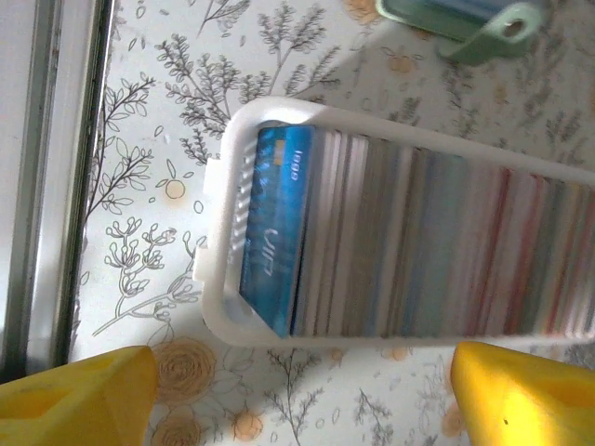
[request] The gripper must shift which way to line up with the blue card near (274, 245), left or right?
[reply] Left
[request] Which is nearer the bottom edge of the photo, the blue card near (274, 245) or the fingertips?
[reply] The fingertips
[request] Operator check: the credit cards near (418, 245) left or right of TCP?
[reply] Right
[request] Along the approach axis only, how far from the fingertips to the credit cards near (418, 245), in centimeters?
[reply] 6.8 cm
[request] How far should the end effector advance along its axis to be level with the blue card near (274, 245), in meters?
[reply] 0.068 m
